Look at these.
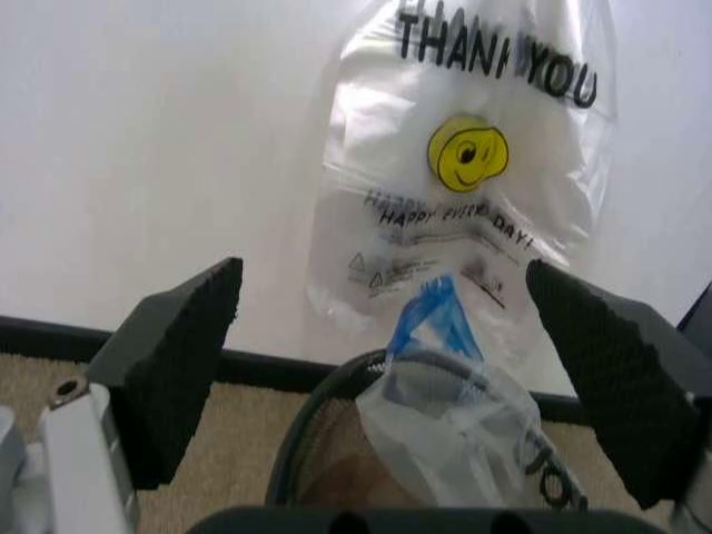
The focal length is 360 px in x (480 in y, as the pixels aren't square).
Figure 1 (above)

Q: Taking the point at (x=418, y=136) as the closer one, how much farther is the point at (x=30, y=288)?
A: About 3.7 inches.
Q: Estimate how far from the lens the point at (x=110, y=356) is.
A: Approximately 3.0 inches.
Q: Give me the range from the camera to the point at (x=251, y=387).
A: About 22.5 inches.
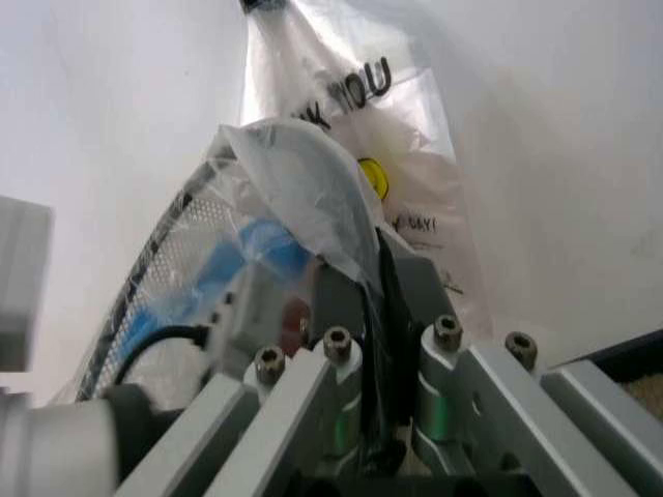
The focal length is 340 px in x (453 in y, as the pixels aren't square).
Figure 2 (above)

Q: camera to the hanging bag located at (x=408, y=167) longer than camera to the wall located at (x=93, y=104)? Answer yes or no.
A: no
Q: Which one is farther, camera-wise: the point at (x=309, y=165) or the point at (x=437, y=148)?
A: the point at (x=437, y=148)
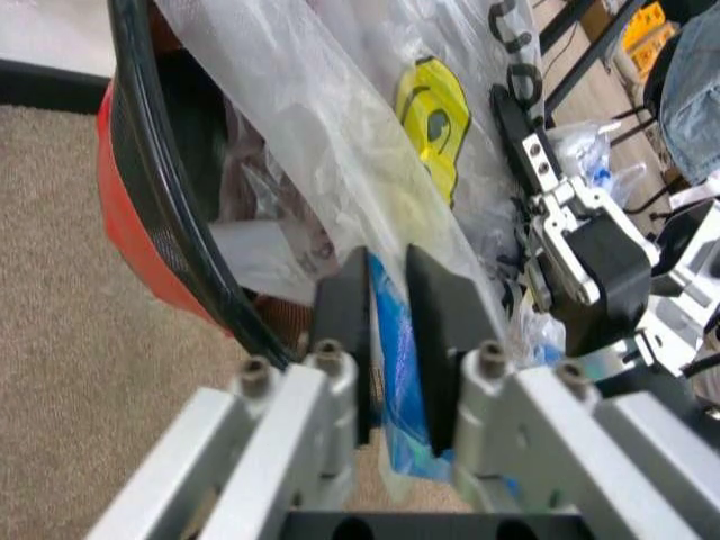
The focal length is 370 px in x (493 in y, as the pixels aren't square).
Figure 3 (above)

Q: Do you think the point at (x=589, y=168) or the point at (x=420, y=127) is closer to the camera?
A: The point at (x=420, y=127) is in front.
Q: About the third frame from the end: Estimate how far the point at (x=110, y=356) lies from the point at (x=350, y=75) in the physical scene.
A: Roughly 12.9 inches in a straight line.
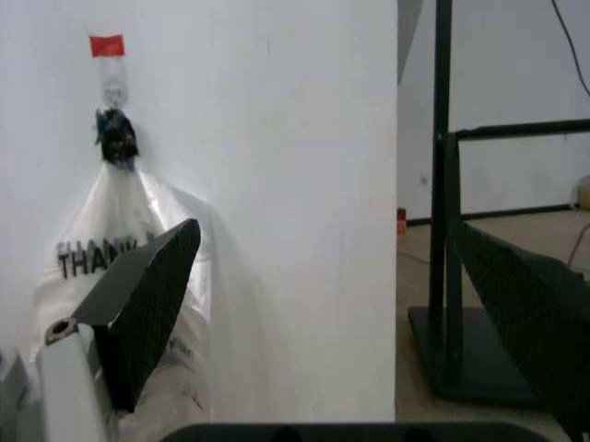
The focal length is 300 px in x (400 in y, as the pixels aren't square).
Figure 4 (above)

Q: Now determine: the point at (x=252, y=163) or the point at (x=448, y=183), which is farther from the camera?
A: It would be the point at (x=448, y=183).
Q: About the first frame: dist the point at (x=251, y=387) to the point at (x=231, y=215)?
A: ~9.0 inches
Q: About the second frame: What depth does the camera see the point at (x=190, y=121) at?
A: Maybe 17.7 inches.
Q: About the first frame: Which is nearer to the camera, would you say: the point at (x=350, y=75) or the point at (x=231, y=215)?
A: Looks like the point at (x=350, y=75).
